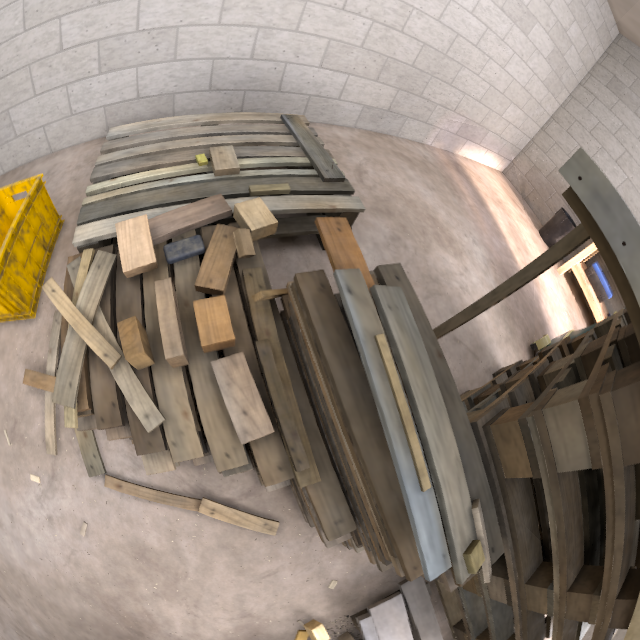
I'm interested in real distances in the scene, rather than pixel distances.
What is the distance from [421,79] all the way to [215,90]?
150.7 centimetres

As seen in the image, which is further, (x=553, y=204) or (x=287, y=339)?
(x=553, y=204)

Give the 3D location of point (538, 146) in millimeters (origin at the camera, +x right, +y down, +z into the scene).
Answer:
(2718, -2158, 2132)

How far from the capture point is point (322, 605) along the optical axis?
0.552m

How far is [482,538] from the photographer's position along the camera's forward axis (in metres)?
0.353

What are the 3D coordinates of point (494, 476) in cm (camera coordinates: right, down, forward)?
(39.6, 35.5, 46.1)

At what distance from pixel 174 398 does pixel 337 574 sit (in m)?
0.770

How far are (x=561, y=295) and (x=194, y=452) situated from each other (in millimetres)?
2938

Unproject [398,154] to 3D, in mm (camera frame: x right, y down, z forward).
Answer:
(610, -1285, 1797)

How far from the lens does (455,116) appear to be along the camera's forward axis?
1.821 meters

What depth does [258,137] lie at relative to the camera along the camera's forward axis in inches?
38.06

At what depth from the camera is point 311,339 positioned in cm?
53.8

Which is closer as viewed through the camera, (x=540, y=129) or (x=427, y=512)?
(x=427, y=512)

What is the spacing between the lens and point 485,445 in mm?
487

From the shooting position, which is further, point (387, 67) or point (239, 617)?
point (387, 67)

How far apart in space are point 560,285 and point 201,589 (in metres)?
3.312

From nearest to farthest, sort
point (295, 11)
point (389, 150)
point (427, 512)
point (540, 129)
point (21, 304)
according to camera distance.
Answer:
point (427, 512)
point (21, 304)
point (295, 11)
point (389, 150)
point (540, 129)

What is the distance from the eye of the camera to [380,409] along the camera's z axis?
42.3cm

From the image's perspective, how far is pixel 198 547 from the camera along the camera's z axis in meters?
0.555

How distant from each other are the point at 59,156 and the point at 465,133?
341.2 cm

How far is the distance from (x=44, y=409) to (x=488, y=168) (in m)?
4.210

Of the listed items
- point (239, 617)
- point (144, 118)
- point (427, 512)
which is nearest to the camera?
point (427, 512)

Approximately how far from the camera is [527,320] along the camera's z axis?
4.768 ft
